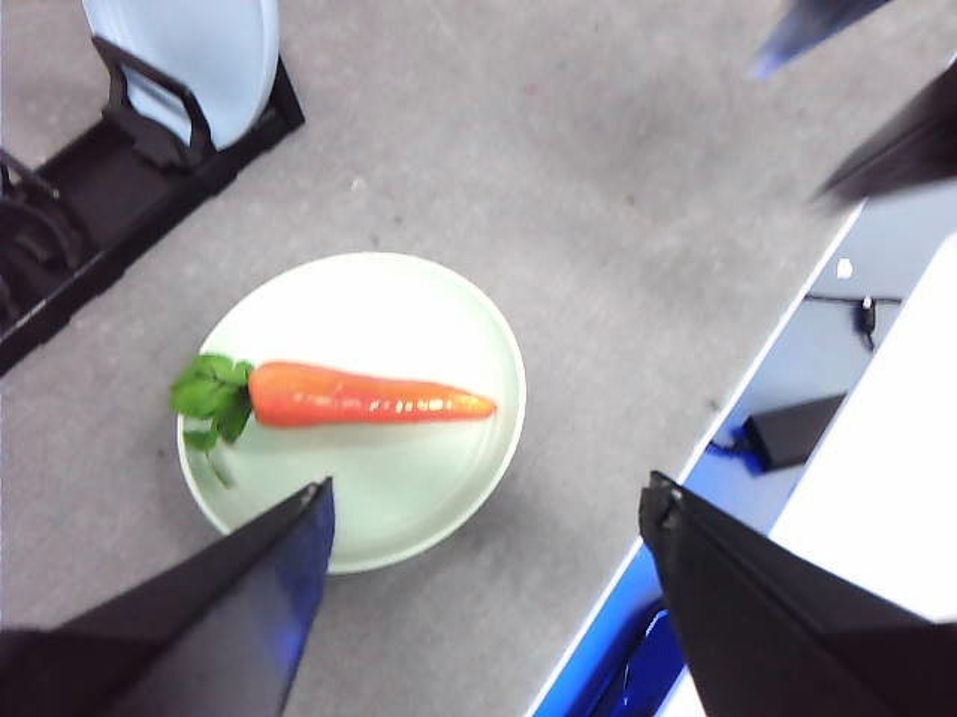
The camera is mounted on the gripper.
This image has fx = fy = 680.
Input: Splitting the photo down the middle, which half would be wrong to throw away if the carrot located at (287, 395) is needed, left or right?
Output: left
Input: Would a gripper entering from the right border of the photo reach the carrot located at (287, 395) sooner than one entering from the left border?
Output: no
